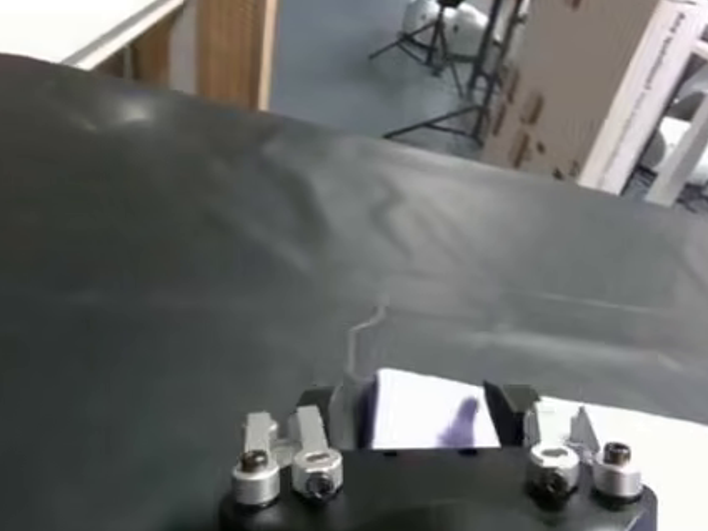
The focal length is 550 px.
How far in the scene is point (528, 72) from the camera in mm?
1561

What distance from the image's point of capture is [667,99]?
1.067 m

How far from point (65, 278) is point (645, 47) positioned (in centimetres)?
110.4

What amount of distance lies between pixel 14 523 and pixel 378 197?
0.254 metres

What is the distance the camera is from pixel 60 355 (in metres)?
0.222

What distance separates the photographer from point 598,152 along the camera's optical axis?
113.9 centimetres

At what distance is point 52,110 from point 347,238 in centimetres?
21.2

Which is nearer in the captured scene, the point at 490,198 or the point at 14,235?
the point at 14,235

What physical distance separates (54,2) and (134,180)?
353mm

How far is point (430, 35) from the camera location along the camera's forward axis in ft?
11.268

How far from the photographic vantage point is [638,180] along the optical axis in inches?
100.34

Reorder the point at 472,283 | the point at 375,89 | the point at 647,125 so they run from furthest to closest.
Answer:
1. the point at 375,89
2. the point at 647,125
3. the point at 472,283

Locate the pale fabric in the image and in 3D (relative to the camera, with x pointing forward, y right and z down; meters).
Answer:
(405, 413), at (0.206, 0.020, 0.056)

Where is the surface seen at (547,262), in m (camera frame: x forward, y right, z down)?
(0.340, 0.124, -0.002)

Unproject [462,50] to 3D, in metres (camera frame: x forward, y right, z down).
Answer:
(3.411, 0.689, -1.356)

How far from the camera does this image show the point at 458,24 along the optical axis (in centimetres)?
333.0

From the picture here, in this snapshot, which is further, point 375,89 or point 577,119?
point 375,89

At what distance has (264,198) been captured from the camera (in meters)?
0.333
